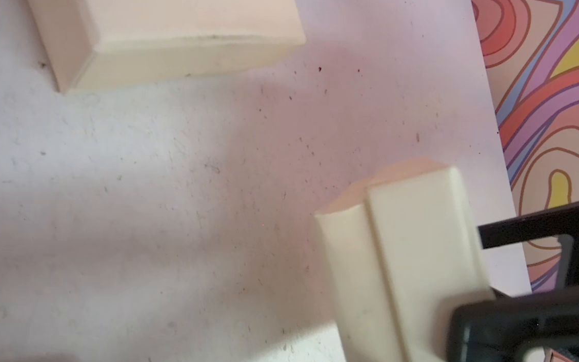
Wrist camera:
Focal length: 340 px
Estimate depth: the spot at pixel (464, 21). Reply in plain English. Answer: The depth is 51.1 cm.
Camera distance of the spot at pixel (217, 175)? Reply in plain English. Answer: 14.1 cm from the camera.
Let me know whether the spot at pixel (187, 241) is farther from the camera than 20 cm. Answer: No.
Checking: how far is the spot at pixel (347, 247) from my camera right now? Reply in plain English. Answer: 10.1 cm or so.
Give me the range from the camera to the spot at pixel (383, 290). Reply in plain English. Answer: Looks like 10.0 cm.
